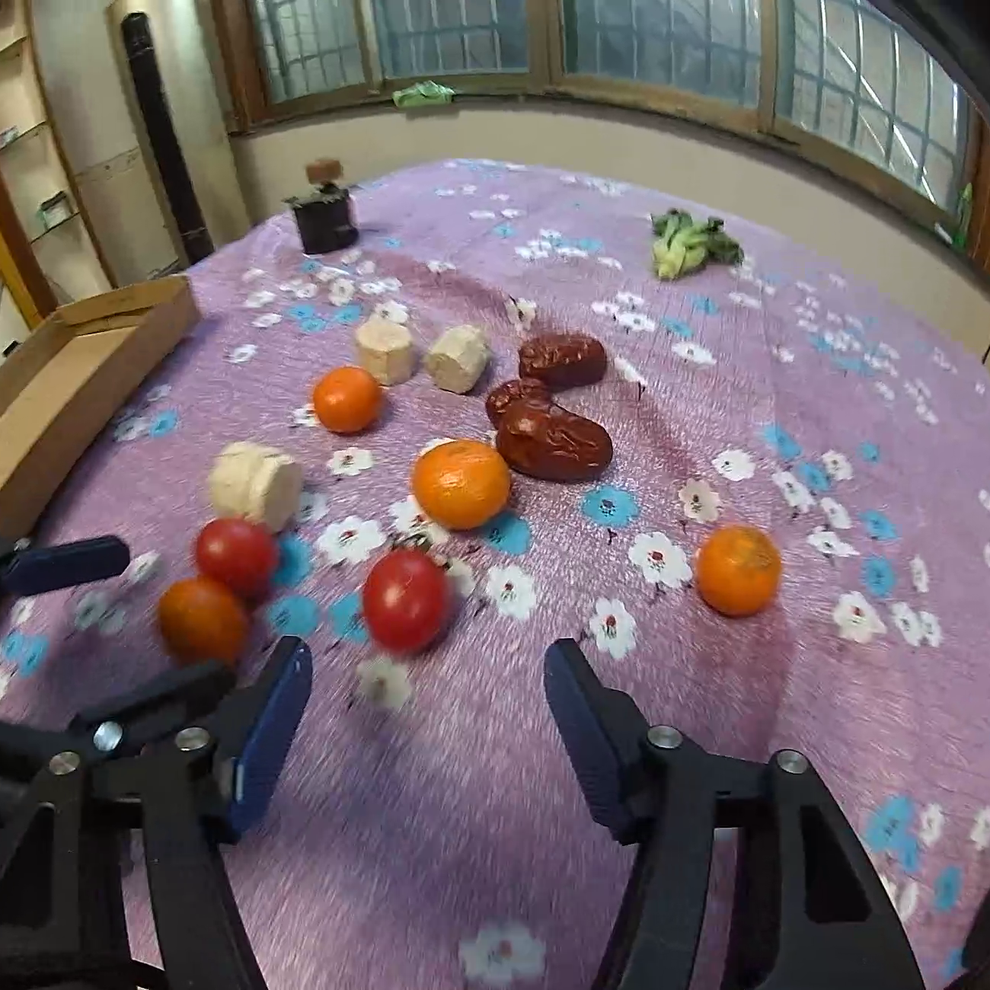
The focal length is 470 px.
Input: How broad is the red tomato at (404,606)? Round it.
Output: 3 cm
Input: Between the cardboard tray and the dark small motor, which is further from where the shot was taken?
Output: the dark small motor
